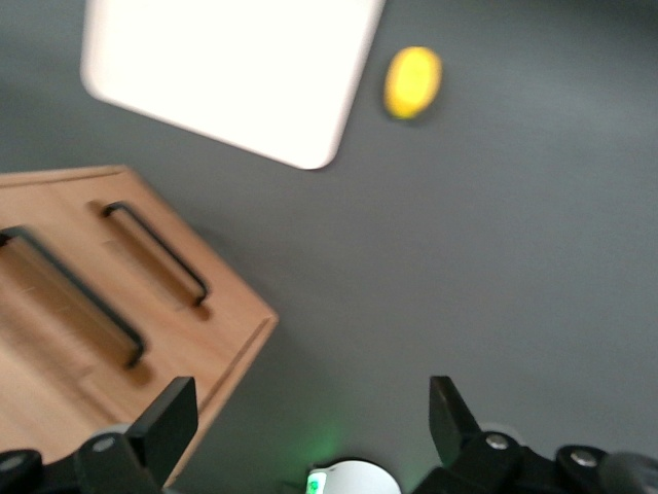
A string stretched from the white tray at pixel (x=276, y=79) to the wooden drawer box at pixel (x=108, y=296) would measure 13.6 inches.
